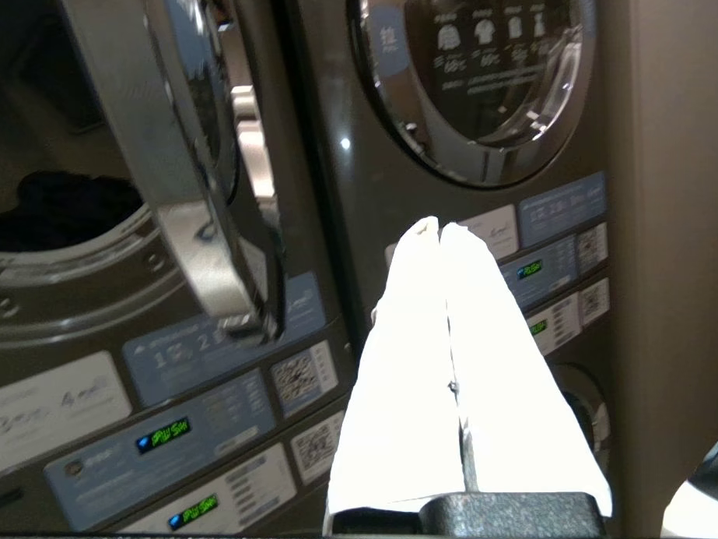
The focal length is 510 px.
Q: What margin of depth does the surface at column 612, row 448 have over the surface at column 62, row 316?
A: 690 mm
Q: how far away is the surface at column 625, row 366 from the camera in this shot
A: 1305 mm
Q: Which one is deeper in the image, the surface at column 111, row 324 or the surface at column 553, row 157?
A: The surface at column 553, row 157
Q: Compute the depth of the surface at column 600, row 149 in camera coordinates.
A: 1079 mm
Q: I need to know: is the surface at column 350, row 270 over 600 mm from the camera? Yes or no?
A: Yes
